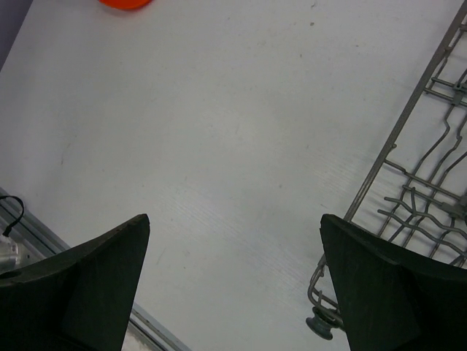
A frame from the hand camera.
Ignoring sideways offset, the rack seen at column 408, row 186 is ahead of the fingertips along the approach axis by 13.4 cm.
The side offset from the fingertips to the rack seen at column 408, row 186 works out to 20.8 cm to the right.
